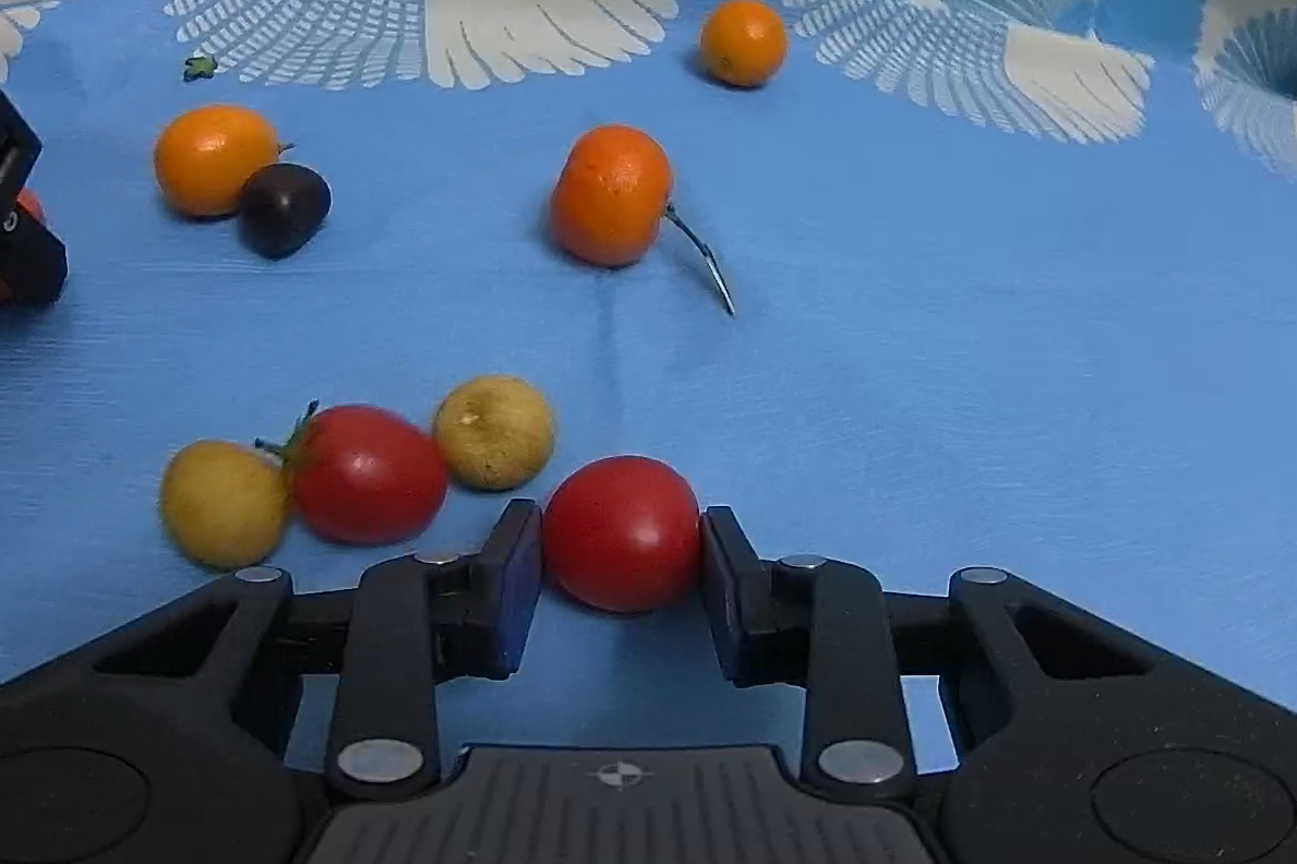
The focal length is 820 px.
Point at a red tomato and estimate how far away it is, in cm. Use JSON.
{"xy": [621, 531], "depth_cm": 13.1}
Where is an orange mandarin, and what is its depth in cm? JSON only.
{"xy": [215, 157], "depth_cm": 21.8}
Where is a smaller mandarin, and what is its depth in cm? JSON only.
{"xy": [744, 44], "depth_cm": 31.8}
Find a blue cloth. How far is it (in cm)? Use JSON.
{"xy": [1068, 422], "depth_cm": 20.5}
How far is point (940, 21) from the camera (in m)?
0.399
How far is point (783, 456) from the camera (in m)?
0.187
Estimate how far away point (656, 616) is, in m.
0.145
